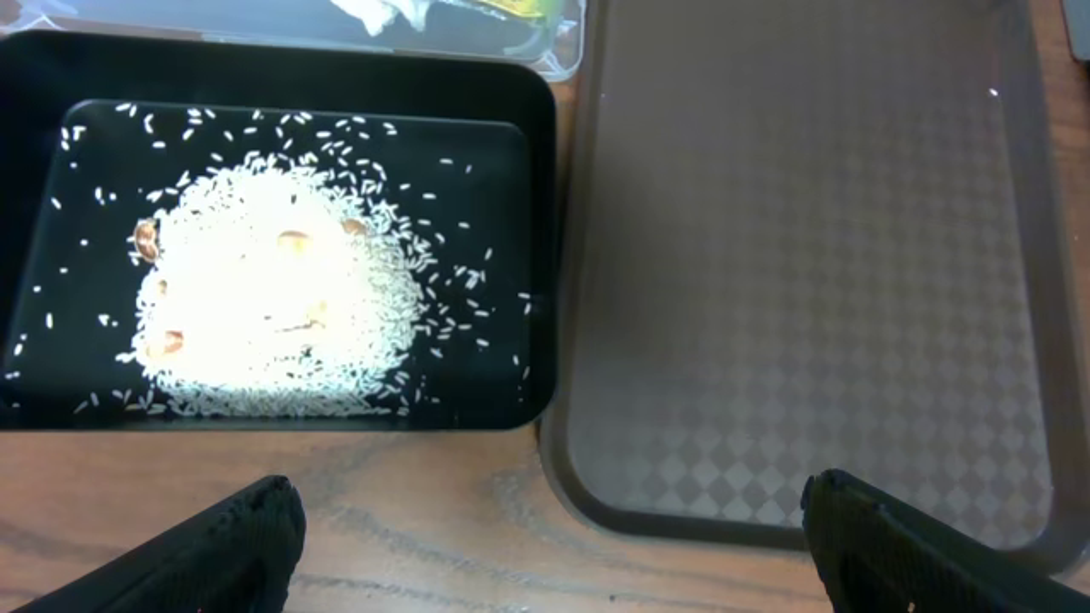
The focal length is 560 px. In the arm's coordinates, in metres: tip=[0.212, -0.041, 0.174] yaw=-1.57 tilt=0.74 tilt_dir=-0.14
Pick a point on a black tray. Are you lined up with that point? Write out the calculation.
Black tray: pixel (467, 109)
Where the gripper would land if it went straight down: (496, 478)
Offset right in the image: about -0.025 m
Offset up in the image: about 0.200 m
Image right, in the arm's axes = (cos(yaw), sin(yaw)) = (cos(-1.57), sin(-1.57)) = (0.001, -1.000)
Image up, in the arm's axes = (-sin(yaw), cos(yaw)) = (1.000, 0.001)
Move = offset right * image right + offset up * image up = -0.025 * (0.001, -1.000) + 0.200 * (1.000, 0.001) = (0.200, 0.025) m
Target = tip + move = (0.212, -0.041) + (0.200, 0.025) = (0.412, -0.016) m
Distance to move = sqrt(0.200^2 + 0.025^2) = 0.202 m
Lined up (within 0.02 m)? 0.202 >= 0.02, so no
